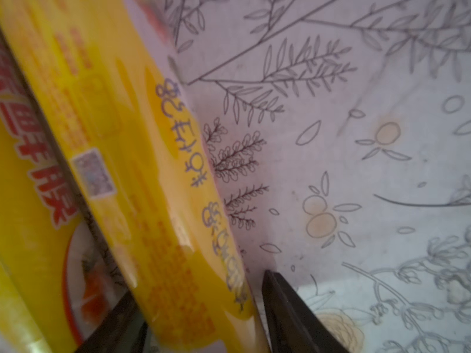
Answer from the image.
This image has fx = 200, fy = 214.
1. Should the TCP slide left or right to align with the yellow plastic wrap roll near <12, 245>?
Left
